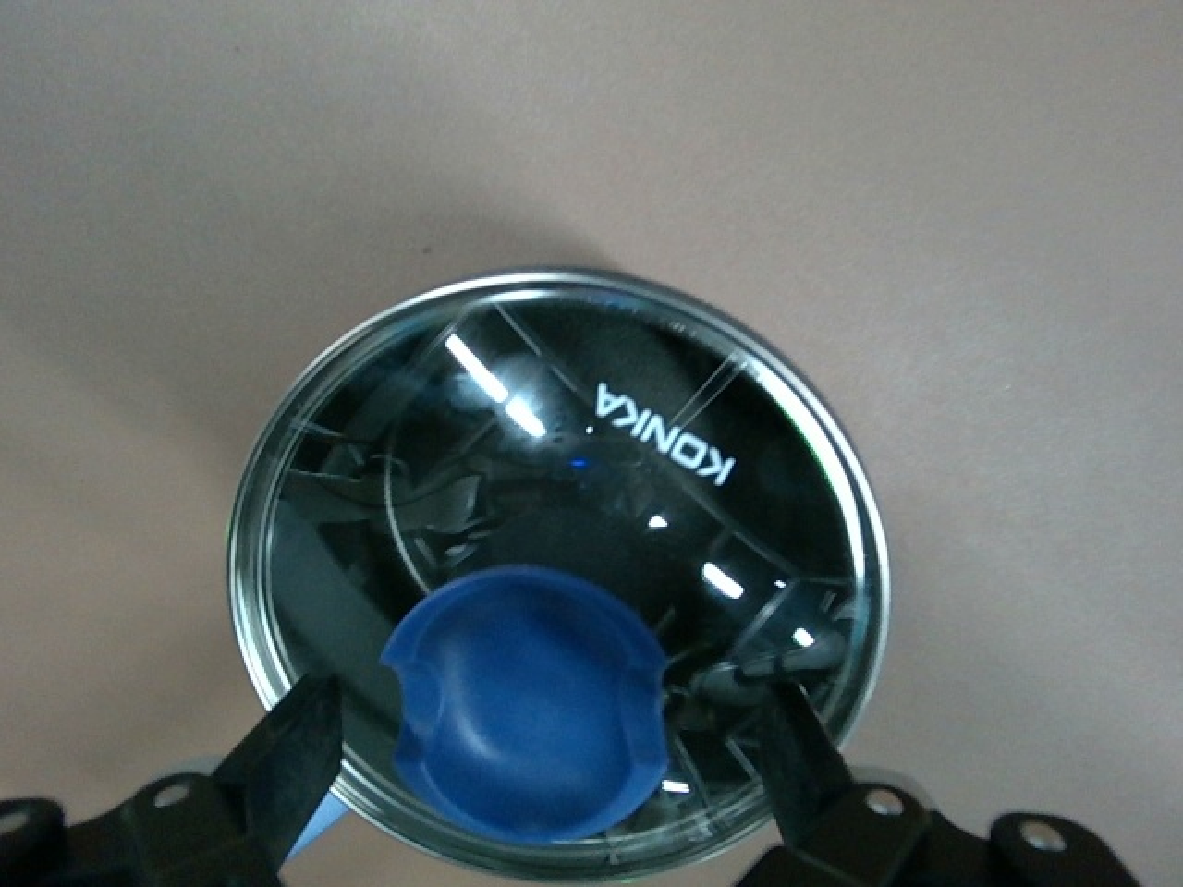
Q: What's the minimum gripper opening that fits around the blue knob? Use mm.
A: 55 mm
